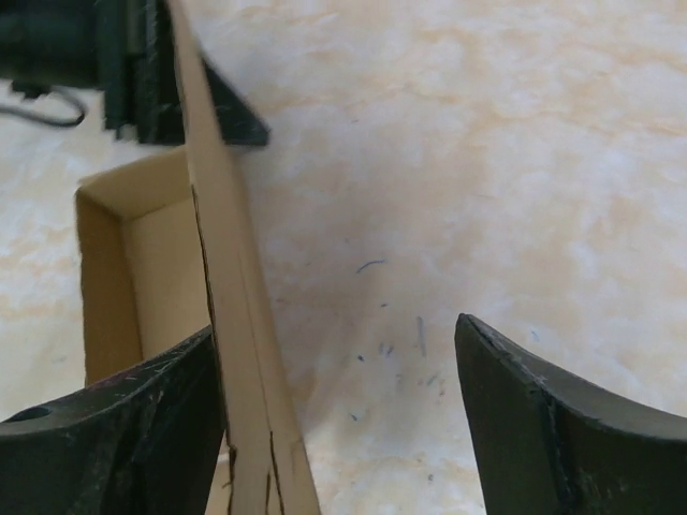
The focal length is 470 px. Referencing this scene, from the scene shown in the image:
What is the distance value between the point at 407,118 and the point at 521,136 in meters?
0.08

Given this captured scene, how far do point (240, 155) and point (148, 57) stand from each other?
0.317 ft

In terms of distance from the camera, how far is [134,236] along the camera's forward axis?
12.82 inches

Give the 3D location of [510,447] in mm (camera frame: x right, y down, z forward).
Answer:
(36, 41, 98)

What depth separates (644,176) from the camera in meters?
0.29

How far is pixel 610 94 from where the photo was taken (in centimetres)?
30.7

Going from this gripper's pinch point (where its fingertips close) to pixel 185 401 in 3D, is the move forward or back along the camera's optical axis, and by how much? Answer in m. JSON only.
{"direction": "back", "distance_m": 0.047}

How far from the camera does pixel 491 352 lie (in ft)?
0.37

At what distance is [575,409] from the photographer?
0.246ft

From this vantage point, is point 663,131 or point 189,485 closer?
point 189,485

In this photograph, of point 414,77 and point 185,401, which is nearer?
point 185,401

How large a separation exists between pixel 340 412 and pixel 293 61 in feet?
0.84

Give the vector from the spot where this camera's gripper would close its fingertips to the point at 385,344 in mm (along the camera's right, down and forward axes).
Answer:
(24, 31, 130)

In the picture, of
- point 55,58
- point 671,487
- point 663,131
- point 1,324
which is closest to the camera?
point 671,487

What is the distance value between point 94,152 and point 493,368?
0.35 m

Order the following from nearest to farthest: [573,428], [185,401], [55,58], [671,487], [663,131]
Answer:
[671,487] < [573,428] < [185,401] < [55,58] < [663,131]

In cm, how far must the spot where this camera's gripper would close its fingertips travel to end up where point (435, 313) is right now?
14.3

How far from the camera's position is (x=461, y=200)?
300 millimetres

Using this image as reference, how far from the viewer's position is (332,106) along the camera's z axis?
0.34 meters

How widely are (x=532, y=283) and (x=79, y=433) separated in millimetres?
261

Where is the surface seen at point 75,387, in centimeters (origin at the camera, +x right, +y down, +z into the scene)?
(-17.1, 8.4, 30.0)

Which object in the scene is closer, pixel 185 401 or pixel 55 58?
pixel 185 401

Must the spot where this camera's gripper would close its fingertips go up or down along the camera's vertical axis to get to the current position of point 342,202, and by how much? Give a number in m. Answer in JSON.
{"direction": "up", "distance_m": 0.058}

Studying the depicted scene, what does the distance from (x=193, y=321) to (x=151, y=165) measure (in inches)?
4.04

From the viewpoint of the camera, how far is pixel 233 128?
305 millimetres

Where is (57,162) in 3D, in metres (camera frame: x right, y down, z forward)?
(-0.217, -0.072, 0.358)

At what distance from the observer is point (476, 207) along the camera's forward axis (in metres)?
0.30
